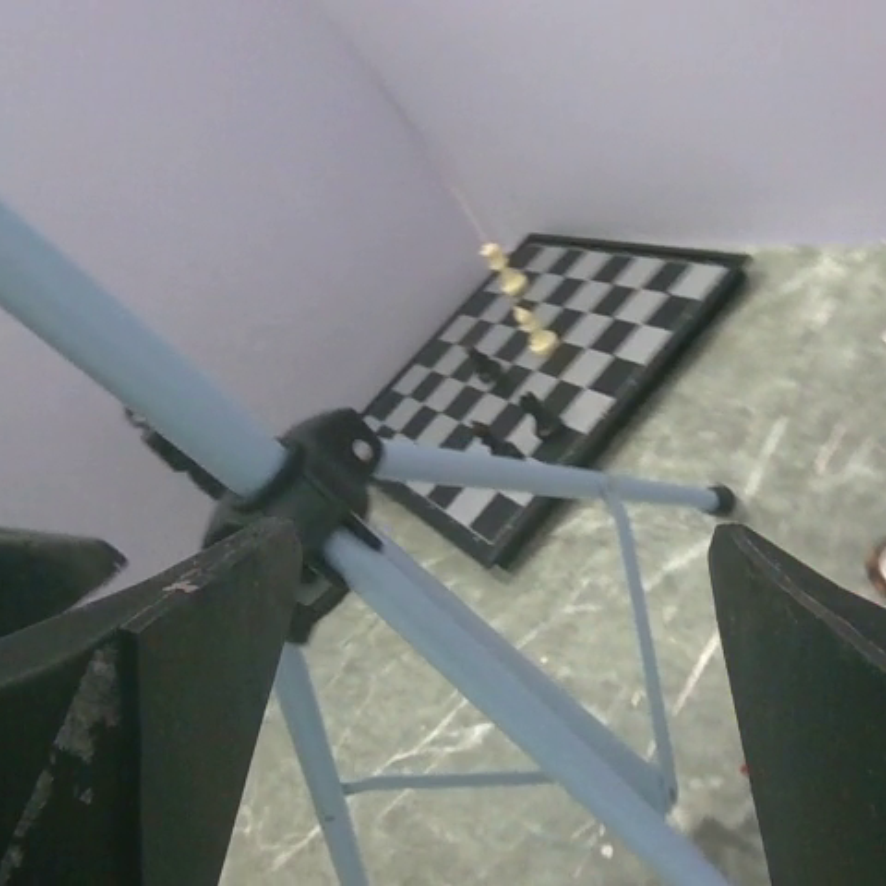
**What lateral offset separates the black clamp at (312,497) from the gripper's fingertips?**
left by 2.2 in

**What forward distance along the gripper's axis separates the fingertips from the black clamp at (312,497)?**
1.9 in

